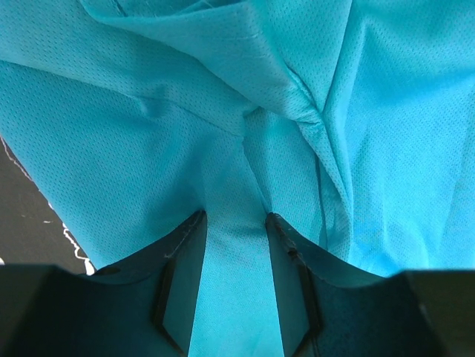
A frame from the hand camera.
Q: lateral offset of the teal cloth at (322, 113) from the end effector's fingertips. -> right by 3.8 cm
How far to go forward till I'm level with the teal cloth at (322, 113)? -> 2.2 cm
